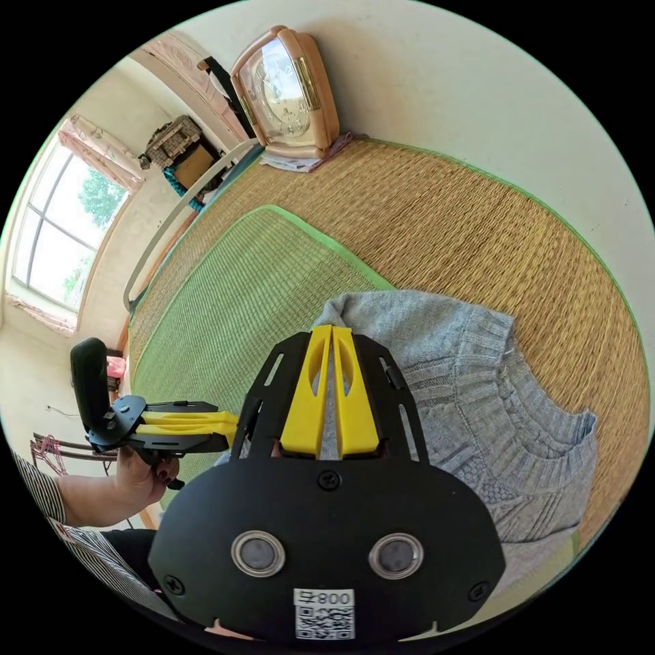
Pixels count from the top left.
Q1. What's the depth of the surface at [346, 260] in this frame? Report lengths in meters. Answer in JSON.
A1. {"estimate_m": 0.207}

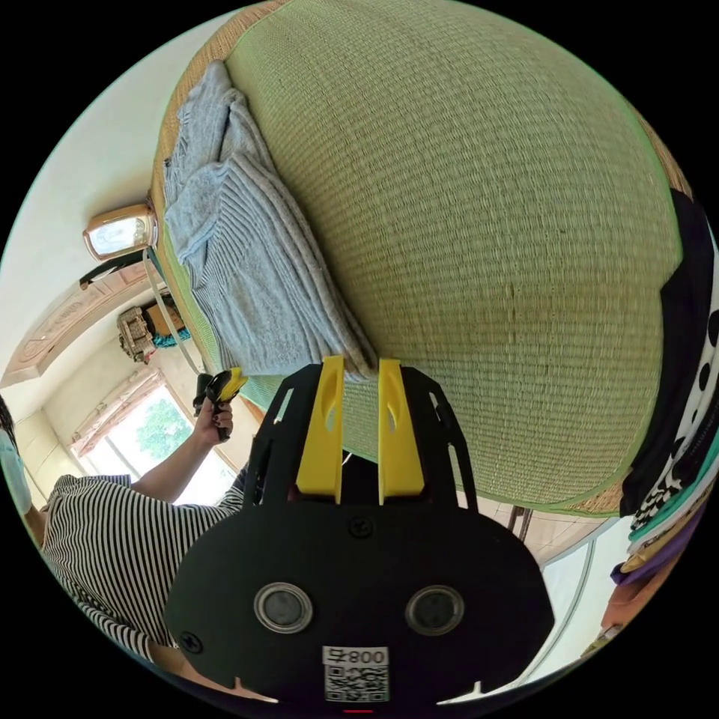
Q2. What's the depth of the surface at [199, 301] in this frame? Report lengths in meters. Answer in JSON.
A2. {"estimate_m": 0.396}

